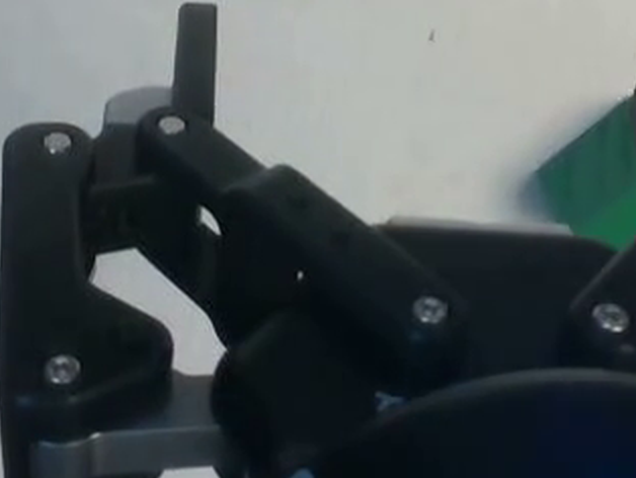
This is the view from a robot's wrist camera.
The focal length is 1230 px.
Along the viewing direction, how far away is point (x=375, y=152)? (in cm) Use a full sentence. Point (x=375, y=152) has a depth from the camera of 50.8 cm.
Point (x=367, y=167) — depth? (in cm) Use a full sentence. Point (x=367, y=167) is at a depth of 51.2 cm.
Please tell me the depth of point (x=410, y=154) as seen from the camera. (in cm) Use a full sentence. From where the picture was taken, point (x=410, y=154) is about 51.0 cm away.
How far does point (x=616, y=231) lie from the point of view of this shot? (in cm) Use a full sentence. The depth at point (x=616, y=231) is 48.0 cm.
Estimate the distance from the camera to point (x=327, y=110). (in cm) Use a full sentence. Looking through the camera, point (x=327, y=110) is about 49.4 cm away.
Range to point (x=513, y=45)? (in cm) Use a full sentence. The distance from the camera to point (x=513, y=45) is 48.6 cm.
